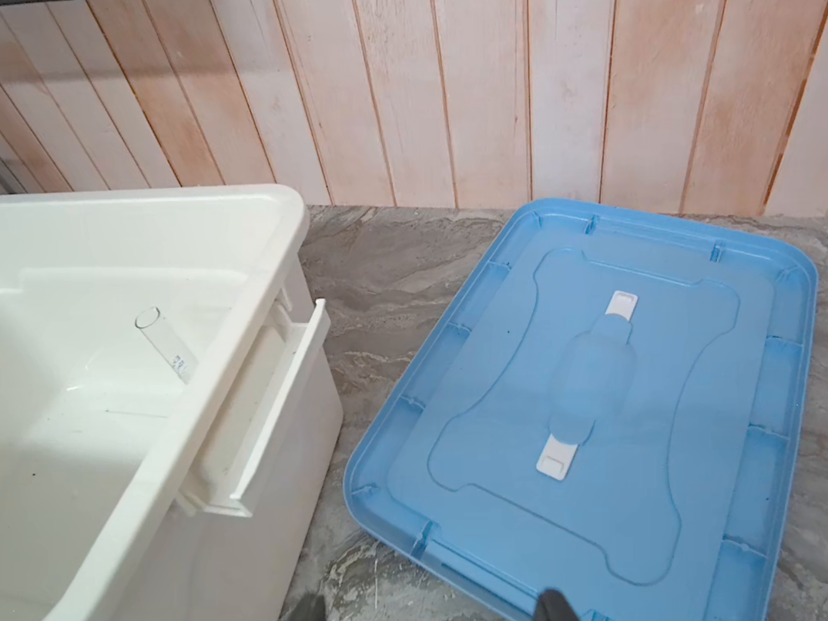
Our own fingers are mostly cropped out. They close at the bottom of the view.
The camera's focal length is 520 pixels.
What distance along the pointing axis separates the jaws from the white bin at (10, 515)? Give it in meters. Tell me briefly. Around 0.230 m to go.
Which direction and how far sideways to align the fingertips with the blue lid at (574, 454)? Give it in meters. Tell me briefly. I'd say 0.099 m right.
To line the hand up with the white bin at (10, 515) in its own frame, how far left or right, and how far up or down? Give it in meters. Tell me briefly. Move the gripper 0.313 m left and 0.209 m down.
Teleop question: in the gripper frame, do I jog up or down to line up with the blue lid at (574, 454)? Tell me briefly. It's down.
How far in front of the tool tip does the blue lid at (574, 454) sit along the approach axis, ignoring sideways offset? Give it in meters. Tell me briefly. Something like 0.201 m.
